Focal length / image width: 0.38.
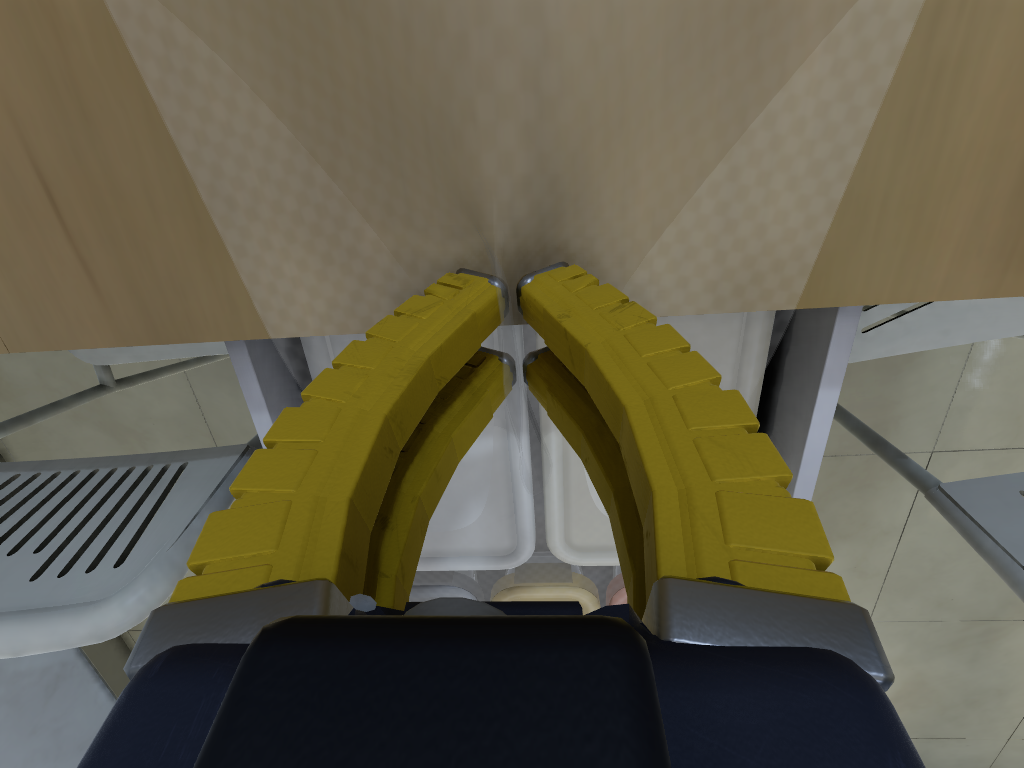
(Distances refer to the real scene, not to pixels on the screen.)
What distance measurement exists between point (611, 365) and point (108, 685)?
2.161 metres

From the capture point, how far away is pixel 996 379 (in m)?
0.944

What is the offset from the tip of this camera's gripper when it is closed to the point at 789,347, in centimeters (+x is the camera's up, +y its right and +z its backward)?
(0.4, 16.8, -11.4)

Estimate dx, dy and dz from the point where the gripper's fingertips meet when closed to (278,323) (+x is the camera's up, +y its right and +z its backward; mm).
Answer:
(7, -100, -32)

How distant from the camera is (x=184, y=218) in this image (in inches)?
6.40

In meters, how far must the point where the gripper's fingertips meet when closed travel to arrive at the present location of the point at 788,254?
0.106

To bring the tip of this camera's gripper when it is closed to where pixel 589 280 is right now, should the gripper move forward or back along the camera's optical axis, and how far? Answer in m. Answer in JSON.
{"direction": "back", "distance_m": 0.025}

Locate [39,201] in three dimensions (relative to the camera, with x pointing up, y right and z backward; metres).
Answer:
(0.070, -0.181, -0.163)

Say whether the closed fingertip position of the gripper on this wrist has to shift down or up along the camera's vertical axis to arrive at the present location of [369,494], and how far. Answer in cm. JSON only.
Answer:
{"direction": "down", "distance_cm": 4.0}

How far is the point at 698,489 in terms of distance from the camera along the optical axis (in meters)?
0.068

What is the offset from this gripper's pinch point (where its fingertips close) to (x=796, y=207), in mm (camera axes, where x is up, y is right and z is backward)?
(45, 100, -5)

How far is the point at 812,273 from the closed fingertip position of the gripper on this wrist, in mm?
115

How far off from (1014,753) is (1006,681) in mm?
437

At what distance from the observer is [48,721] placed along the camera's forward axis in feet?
4.123

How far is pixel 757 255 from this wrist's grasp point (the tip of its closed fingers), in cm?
9.5

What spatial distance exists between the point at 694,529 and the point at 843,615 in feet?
0.061

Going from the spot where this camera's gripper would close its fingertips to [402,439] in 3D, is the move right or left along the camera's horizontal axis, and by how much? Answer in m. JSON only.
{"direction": "left", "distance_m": 0.027}

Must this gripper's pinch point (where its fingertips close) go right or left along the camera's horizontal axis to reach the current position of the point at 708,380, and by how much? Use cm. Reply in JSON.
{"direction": "right", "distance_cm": 3.9}

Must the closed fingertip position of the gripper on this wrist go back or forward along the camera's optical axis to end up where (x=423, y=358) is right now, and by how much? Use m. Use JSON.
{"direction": "back", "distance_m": 0.043}

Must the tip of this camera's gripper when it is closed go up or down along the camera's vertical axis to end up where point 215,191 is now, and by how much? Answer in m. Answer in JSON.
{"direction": "up", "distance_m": 0.053}
